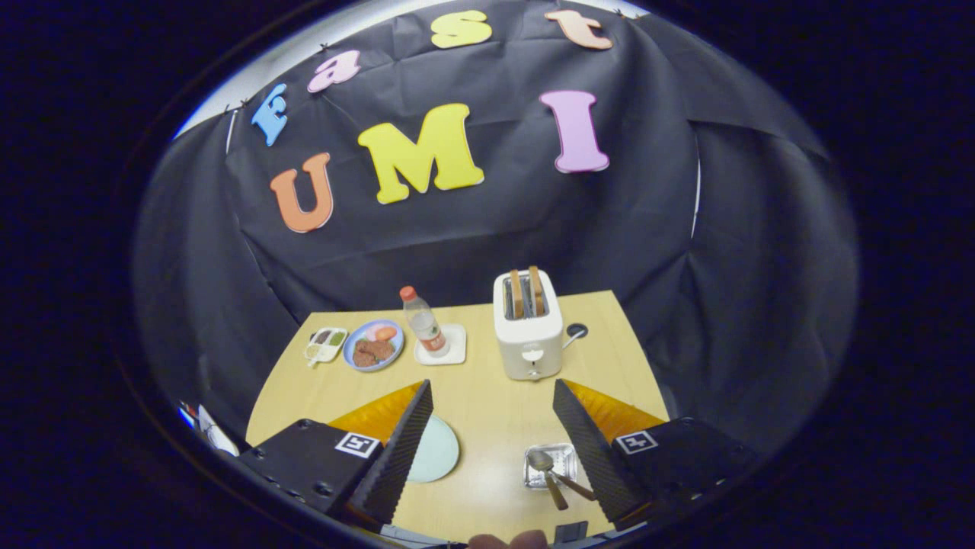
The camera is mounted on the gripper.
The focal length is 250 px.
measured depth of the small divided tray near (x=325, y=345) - 24.2 in
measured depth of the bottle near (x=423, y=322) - 19.7 in
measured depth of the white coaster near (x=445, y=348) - 22.8 in
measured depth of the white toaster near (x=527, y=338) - 15.7 in
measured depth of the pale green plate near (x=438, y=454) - 13.2 in
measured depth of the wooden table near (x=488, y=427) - 15.6 in
